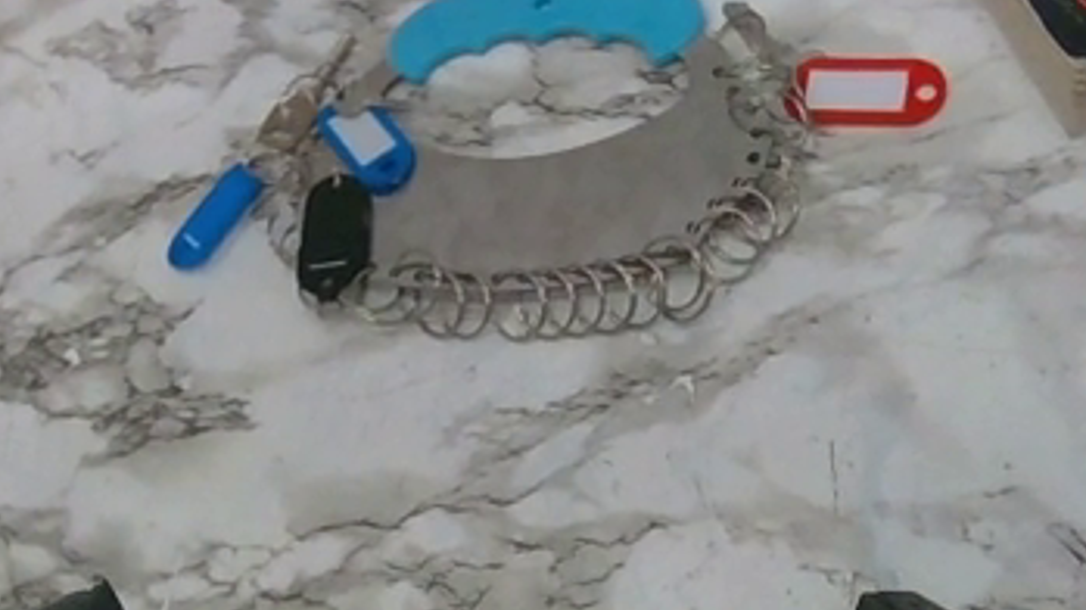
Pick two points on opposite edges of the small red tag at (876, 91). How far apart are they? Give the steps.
Actual span ~ 4.6 cm
Opposite edges: (795, 91), (947, 91)
Span in the image = 947 - 795 = 152 px
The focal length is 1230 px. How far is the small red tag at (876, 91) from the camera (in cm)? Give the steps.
Distance from the camera = focal length * actual span / span in the image = 1230 * 4.6 / 152 = 37.2 cm
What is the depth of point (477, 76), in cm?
43.1
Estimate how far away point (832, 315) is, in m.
0.359
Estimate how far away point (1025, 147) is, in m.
0.353
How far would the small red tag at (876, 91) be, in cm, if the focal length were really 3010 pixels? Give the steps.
Distance from the camera = focal length * actual span / span in the image = 3010 * 4.6 / 152 = 91.1 cm
